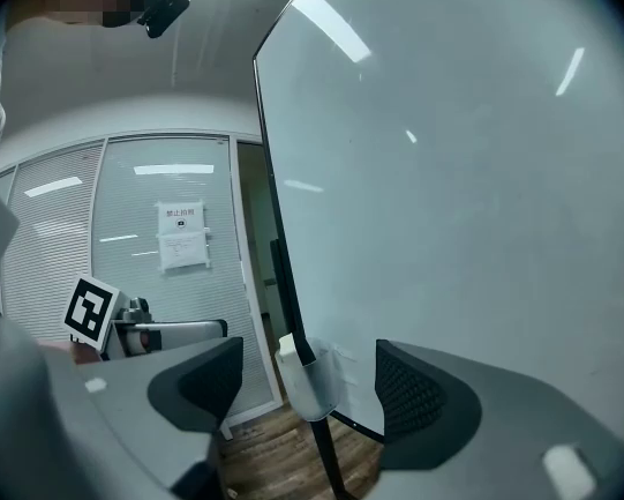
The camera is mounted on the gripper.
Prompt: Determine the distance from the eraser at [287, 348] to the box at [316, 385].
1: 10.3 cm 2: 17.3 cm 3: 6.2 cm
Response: 3

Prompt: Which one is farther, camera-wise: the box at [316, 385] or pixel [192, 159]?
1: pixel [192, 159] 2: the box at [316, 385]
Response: 1

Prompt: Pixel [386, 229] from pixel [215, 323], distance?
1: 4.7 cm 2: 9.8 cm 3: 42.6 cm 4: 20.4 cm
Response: 4

